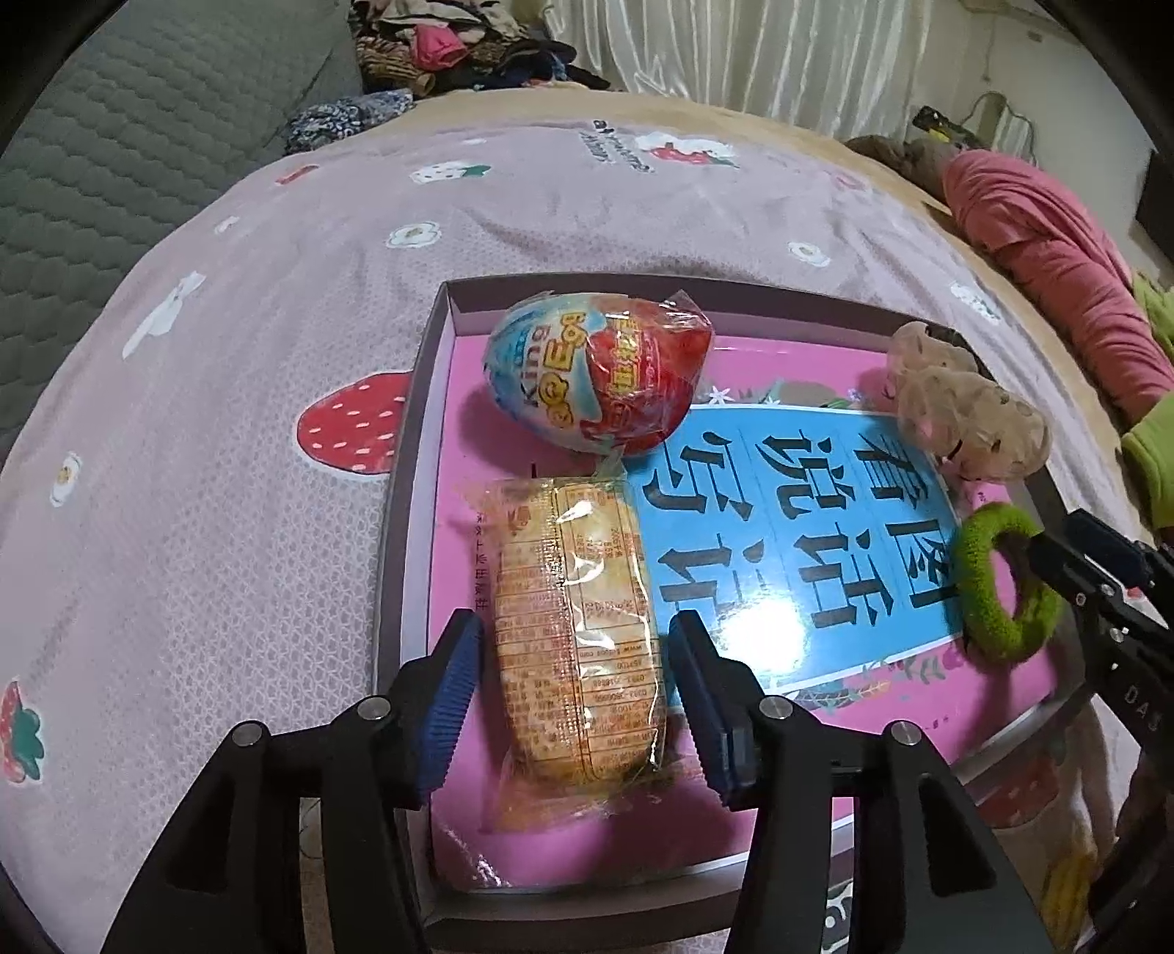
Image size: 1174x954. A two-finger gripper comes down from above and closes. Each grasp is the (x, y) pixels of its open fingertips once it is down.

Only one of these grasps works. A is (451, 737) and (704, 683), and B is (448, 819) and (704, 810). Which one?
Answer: A

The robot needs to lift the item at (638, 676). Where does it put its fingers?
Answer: [[460, 650], [684, 632]]

